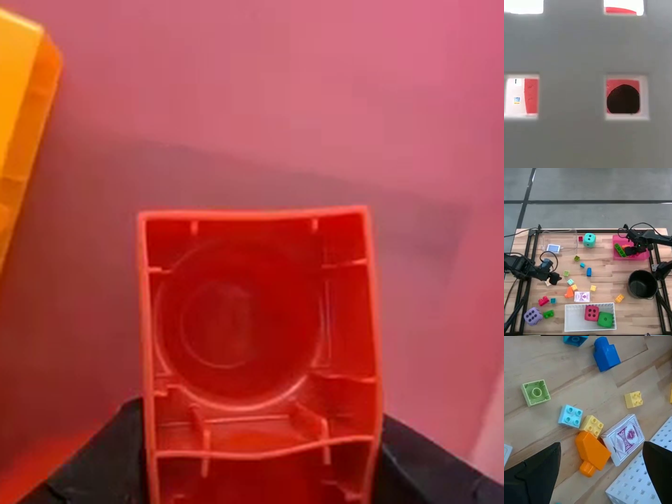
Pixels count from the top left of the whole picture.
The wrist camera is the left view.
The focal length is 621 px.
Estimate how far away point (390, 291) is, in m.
0.137
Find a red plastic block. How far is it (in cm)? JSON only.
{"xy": [258, 431], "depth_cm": 9.5}
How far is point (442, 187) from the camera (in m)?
0.133
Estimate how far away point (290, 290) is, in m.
0.098
